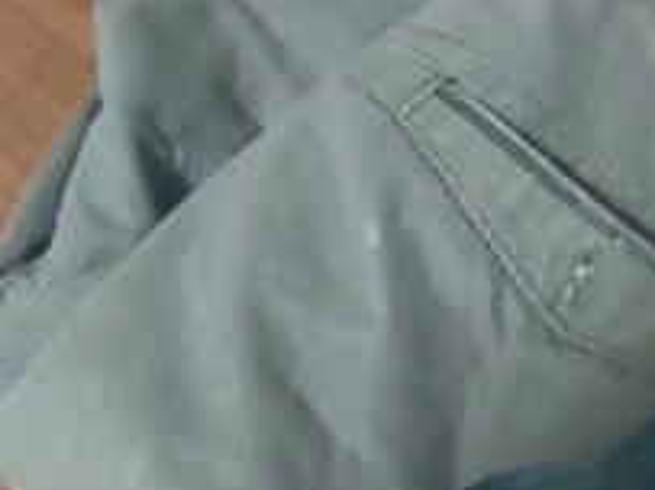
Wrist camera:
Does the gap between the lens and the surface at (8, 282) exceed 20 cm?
Yes.
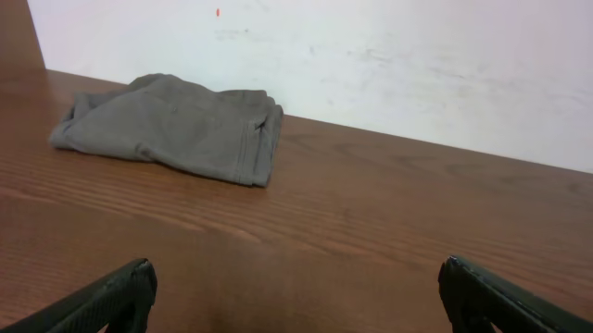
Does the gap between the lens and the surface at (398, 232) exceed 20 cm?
Yes.
